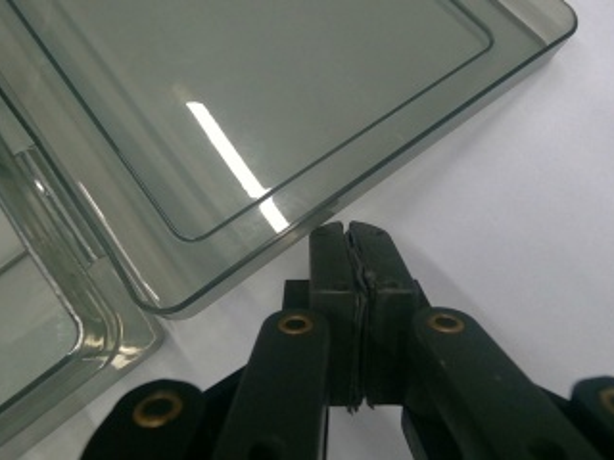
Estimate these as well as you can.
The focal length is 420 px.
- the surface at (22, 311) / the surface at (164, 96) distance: 7.4 cm.
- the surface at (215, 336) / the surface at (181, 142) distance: 5.7 cm.
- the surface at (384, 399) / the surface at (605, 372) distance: 6.4 cm.
